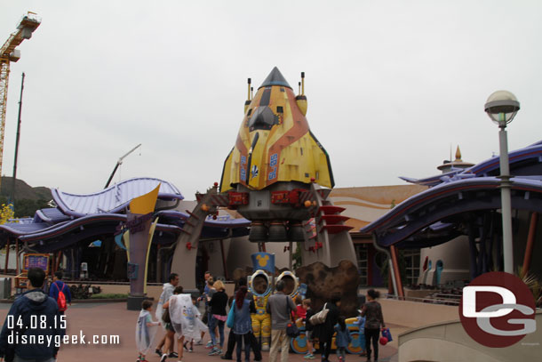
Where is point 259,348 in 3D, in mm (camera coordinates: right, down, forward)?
(-236, 3283, 11195)

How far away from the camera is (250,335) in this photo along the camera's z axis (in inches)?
428

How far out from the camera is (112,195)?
35.5 metres

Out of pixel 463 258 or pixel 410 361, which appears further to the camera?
pixel 463 258

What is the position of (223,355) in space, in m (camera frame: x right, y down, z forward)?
(-1.00, 3.66, 11.96)

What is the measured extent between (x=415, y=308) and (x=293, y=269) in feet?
50.8

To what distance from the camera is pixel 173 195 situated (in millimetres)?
34094

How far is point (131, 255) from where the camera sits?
2120 cm

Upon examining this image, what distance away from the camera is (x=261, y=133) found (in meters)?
21.9

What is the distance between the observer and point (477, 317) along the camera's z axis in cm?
791

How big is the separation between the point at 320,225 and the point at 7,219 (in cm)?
4215

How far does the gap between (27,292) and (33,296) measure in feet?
0.33

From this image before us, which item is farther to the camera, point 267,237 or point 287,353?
point 267,237

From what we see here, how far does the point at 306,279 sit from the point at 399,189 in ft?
67.4

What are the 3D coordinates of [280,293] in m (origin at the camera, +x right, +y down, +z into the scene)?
(0.18, 2.10, 10.70)

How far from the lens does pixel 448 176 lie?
26.1 meters

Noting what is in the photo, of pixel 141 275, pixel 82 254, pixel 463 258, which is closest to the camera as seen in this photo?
pixel 141 275

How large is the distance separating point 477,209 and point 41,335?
1303 centimetres

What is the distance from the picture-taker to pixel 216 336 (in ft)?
41.9

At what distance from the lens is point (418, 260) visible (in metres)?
34.7

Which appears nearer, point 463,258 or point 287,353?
point 287,353

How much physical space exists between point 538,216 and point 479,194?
1907 mm

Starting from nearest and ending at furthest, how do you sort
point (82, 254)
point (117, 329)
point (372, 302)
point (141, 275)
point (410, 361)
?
point (410, 361)
point (372, 302)
point (117, 329)
point (141, 275)
point (82, 254)
